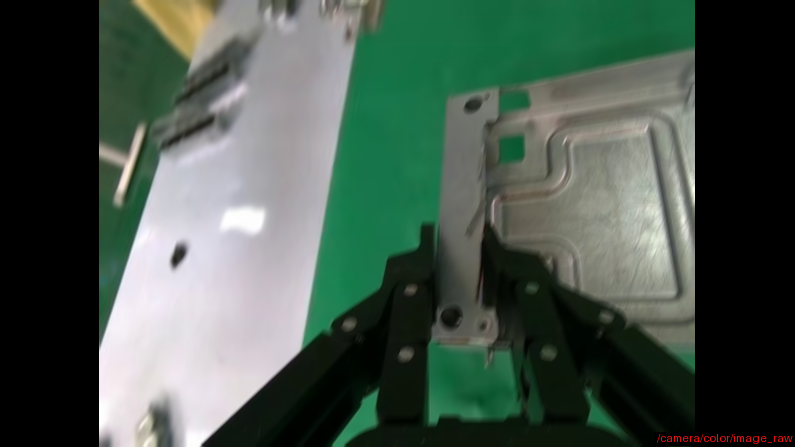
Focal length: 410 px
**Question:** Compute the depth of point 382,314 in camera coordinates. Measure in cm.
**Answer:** Seen from the camera, point 382,314 lies at a depth of 11 centimetres.

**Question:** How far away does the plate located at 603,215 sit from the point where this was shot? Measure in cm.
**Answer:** Looking through the camera, the plate located at 603,215 is about 18 centimetres away.

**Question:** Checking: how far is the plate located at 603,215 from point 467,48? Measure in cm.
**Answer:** From the plate located at 603,215 to point 467,48 it is 18 centimetres.

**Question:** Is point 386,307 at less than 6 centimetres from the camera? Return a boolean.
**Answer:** false

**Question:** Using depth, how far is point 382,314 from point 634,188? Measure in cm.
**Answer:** Straight-line distance, point 382,314 to point 634,188: 14 centimetres.

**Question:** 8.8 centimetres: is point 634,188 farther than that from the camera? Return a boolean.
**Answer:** true

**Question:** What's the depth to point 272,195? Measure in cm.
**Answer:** The scene depth at point 272,195 is 45 centimetres.

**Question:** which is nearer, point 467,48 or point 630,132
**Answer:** Weighing point 467,48 against point 630,132 for camera distance, the nearer is point 630,132.

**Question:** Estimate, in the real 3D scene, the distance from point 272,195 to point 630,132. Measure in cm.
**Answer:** The estimated distance from point 630,132 to point 272,195 is 36 centimetres.

